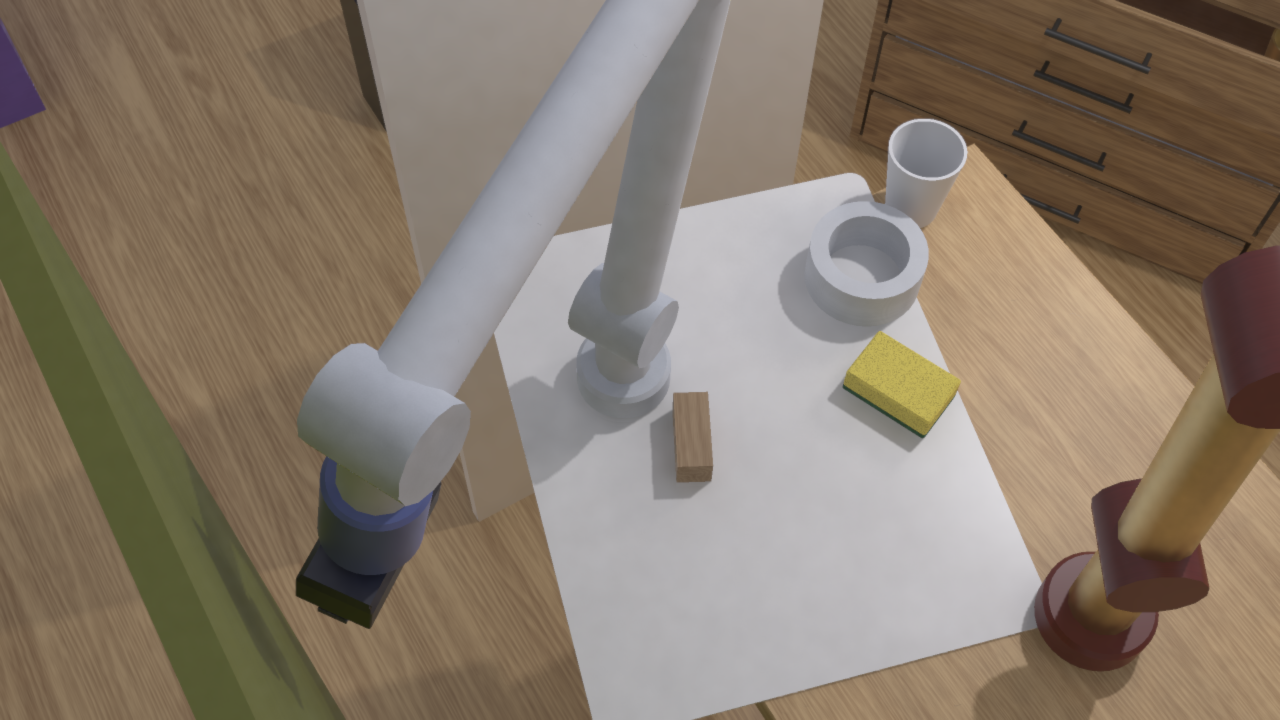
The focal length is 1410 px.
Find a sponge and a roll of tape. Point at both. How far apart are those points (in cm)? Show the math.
Sponge: pixel (901, 384), depth ≈ 126.4 cm
Roll of tape: pixel (876, 234), depth ≈ 135.8 cm
Offset across the image ≈ 14.3 cm
Depth offset = 135.8 − 126.4 = 9.4 cm
Straight-line distance = √(offset across the image² + depth offset²) = √(14.3² + 9.4²) = 17.1 cm
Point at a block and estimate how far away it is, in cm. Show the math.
Position in the image: (692, 437)
Opposite edges: (690, 392), (695, 481)
Apparent span = √((695 − 690)² + (481 − 392)²) = 89 px
True span ≈ 8.0 cm
Distance = focal length × true span ÷ apparent span = 1410 × 8.0 ÷ 89 = 126.7 cm
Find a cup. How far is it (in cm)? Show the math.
Position in the image: (923, 158)
Opposite edges: (896, 207), (942, 122)
Apparent span = √((942 − 896)² + (207 − 122)²) = 97 px
True span ≈ 9.1 cm
Distance = focal length × true span ÷ apparent span = 1410 × 9.1 ÷ 97 = 132.3 cm
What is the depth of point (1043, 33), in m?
2.090
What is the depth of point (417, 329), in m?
0.786
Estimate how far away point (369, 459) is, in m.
0.759
